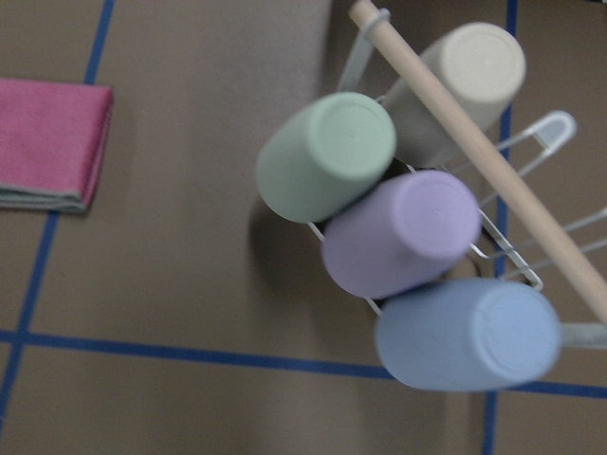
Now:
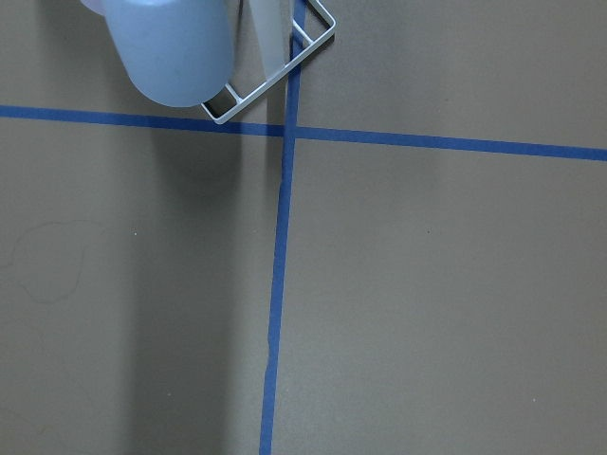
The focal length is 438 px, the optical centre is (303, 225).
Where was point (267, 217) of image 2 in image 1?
out of view
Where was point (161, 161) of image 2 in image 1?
[375, 418]
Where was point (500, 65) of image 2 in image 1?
out of view
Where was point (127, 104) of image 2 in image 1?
[340, 357]
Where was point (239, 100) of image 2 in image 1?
hidden
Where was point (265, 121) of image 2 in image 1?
hidden
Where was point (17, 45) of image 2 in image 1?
[230, 294]
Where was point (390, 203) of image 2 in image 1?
out of view
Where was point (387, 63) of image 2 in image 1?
[584, 316]
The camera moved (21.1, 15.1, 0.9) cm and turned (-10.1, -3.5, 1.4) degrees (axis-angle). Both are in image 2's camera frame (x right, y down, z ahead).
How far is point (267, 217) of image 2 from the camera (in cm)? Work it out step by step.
In image 1: out of view, so can't triangulate
Estimated depth ≈ 38.1 cm
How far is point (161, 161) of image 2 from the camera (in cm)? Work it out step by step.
In image 1: (375, 418)
Lens distortion: small
Without the rotation = (375, 418) rotated by (10.1, 3.5, -1.4) degrees = (401, 331)
Parallax in x = 401 - 161 = 240 px
Pixels from centre = 401 - 303 = 98 px
Depth = (focal length * move right - pixels from centre * move ahead) / parallax = (438 * 21.1 - 98 * 0.9) / 240 = (9241.8 - 88.2) / 240 = 9153.6 / 240 = 38.1 cm
